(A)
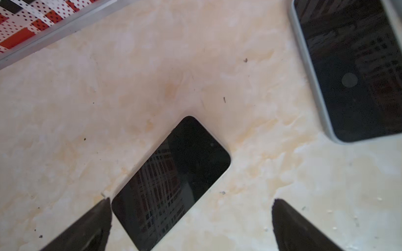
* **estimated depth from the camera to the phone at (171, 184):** 0.187 m
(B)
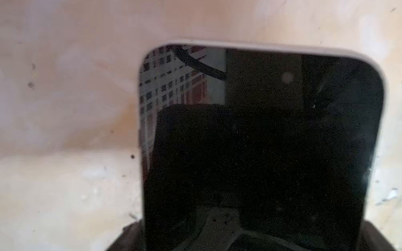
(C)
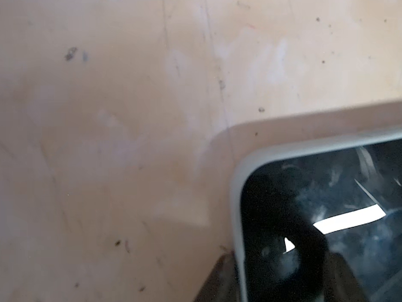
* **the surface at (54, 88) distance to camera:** 0.096 m
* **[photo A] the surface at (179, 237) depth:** 0.191 m
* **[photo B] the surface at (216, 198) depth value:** 0.084 m
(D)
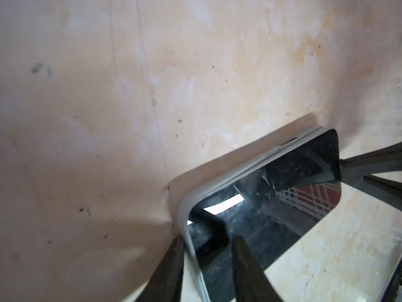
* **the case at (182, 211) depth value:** 0.093 m
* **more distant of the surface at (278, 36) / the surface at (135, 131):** The surface at (278, 36)
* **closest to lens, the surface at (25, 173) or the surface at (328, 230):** The surface at (25, 173)
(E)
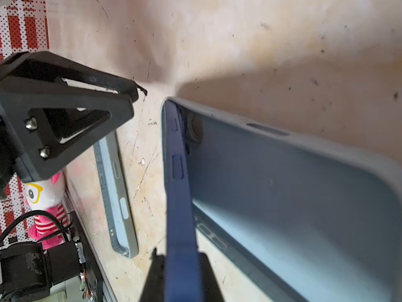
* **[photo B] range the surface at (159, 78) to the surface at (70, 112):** 0.068 m
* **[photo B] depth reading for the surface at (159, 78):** 0.075 m
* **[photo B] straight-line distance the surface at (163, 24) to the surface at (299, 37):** 0.063 m
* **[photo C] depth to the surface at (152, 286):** 0.106 m
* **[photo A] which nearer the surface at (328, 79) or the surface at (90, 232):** The surface at (90, 232)
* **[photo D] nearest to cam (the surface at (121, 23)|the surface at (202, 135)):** The surface at (121, 23)
